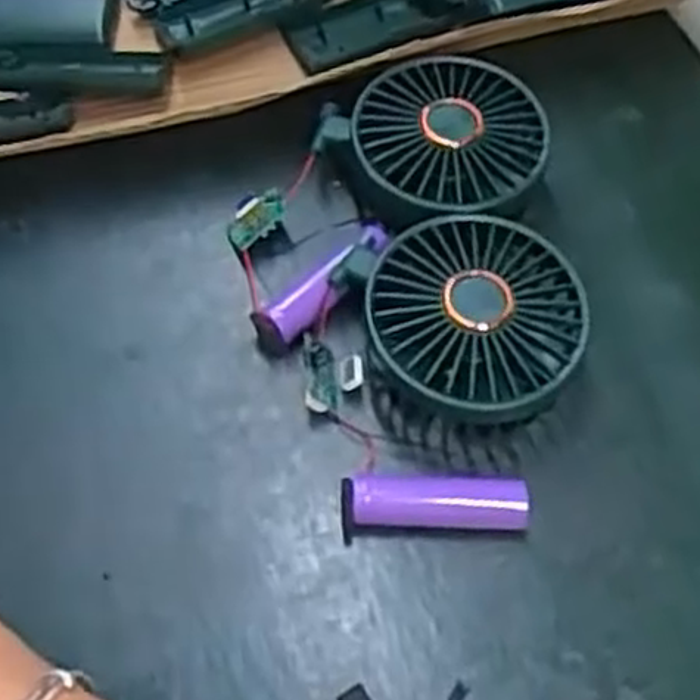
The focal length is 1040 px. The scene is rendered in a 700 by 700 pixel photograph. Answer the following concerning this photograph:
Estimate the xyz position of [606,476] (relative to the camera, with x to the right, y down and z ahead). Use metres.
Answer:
(0.102, 0.049, 0.434)

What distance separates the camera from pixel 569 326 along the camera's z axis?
418 millimetres

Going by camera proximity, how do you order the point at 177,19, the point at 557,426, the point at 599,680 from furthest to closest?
the point at 177,19 → the point at 557,426 → the point at 599,680

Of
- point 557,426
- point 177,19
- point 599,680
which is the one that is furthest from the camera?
point 177,19

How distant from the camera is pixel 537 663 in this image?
1.311ft

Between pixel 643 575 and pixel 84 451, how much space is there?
0.22 meters

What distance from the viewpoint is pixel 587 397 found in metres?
0.45

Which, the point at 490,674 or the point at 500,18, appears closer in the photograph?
the point at 490,674

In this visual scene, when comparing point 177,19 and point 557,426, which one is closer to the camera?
point 557,426

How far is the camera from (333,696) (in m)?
0.39

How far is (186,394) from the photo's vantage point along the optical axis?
43.3 cm

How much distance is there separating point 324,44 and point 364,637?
293mm

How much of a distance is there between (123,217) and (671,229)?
255 millimetres

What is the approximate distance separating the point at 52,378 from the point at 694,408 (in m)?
0.27

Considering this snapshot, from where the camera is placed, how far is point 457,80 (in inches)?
18.91

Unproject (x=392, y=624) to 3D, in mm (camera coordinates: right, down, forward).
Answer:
(15, 99, 404)

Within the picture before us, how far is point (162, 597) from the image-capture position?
1.320ft

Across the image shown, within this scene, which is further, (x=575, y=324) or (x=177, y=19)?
(x=177, y=19)

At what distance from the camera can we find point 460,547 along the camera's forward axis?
16.60 inches

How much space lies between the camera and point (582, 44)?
54.1 centimetres

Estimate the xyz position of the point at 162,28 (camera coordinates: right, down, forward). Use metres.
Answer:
(-0.098, -0.168, 0.524)

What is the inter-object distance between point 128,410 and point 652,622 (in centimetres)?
21.6
